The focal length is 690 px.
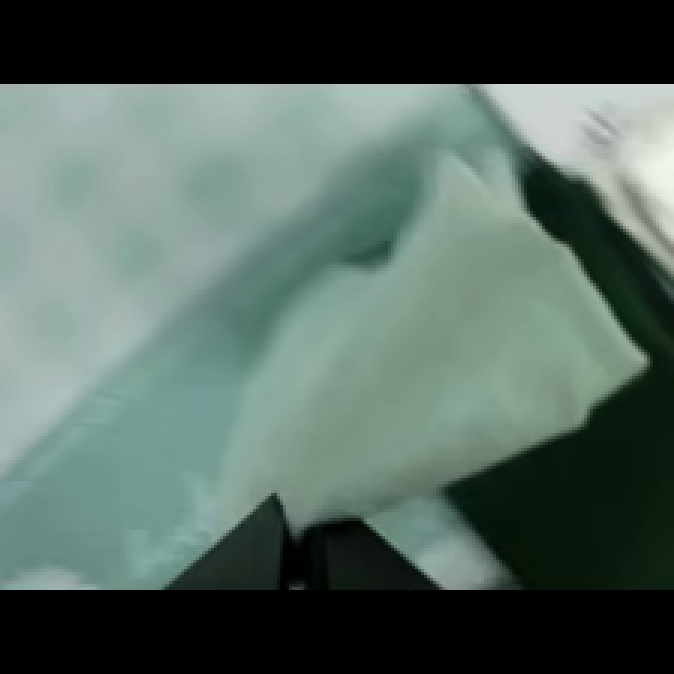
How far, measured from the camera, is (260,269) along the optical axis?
52.1cm

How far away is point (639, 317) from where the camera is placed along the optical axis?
46.0 cm

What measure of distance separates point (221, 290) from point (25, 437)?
0.722ft

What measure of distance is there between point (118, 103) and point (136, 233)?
9.8 cm

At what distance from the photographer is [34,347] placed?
58.3 centimetres

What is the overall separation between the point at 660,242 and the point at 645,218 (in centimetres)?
1.9

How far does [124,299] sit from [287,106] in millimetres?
196

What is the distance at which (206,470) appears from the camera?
0.543m

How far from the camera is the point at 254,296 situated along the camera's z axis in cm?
52.5

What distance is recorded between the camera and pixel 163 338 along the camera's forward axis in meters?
0.550

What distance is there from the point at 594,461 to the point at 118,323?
0.374m

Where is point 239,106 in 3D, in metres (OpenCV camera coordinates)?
(-0.040, -0.198, 0.511)

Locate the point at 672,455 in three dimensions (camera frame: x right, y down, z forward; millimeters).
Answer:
(255, 55, 465)

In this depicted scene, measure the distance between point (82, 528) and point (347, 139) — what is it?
1.221 feet

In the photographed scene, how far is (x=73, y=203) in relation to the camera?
0.554m

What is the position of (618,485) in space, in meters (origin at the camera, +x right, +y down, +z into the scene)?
(0.224, 0.077, 0.476)

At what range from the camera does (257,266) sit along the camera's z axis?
52.2 centimetres

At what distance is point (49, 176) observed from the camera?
1.825 feet
